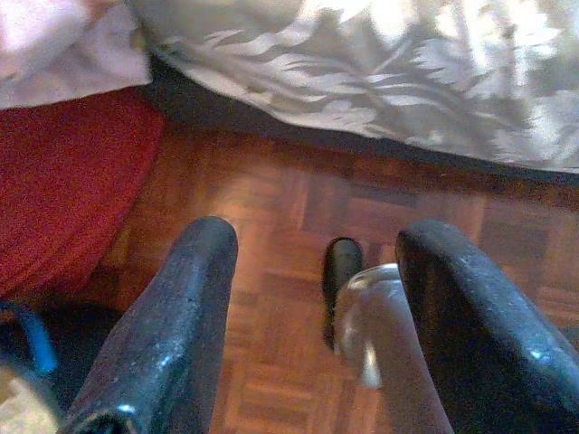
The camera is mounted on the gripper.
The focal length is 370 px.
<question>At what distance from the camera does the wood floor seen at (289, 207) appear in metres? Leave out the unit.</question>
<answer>0.670</answer>
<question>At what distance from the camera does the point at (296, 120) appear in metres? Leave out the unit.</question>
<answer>0.452</answer>
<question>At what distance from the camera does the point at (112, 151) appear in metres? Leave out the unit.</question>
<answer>0.509</answer>
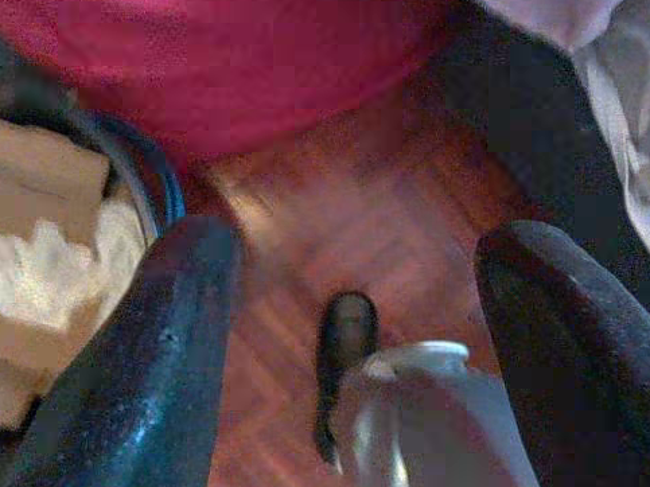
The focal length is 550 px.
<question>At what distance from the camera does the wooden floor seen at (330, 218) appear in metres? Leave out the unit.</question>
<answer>0.655</answer>
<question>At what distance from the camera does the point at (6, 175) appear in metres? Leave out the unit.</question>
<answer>0.428</answer>
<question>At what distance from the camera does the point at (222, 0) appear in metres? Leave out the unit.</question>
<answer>0.340</answer>
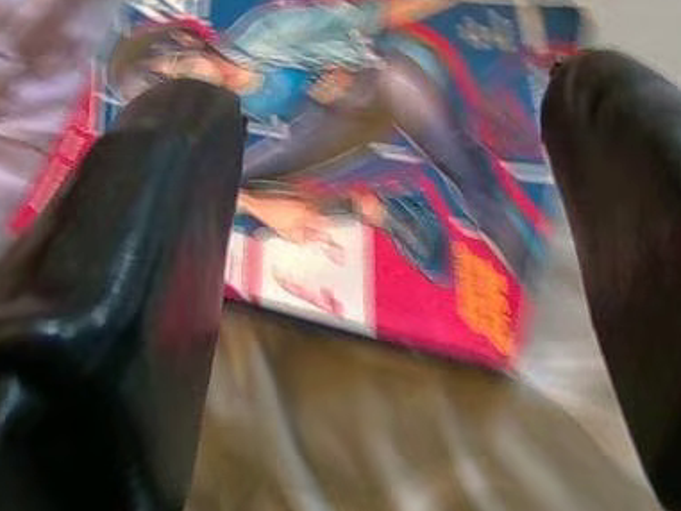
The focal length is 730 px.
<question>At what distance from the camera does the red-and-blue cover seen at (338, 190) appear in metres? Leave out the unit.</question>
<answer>0.280</answer>
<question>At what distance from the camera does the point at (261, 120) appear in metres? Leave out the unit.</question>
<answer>0.301</answer>
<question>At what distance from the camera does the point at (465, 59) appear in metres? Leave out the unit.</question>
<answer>0.291</answer>
